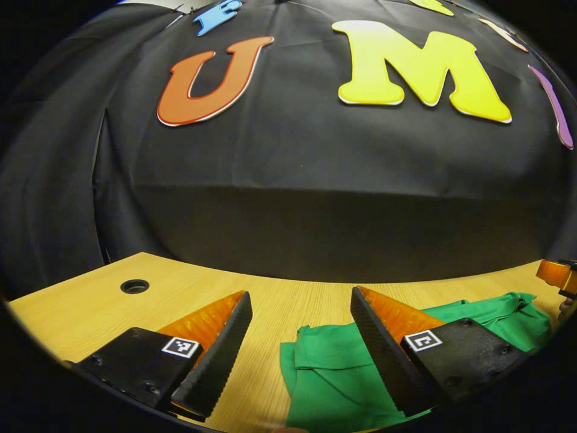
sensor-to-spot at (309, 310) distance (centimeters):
24.9
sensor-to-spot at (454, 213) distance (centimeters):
23.2
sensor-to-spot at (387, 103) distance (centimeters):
22.2
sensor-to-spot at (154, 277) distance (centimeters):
30.4
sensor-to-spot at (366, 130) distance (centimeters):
23.9
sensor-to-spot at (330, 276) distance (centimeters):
30.6
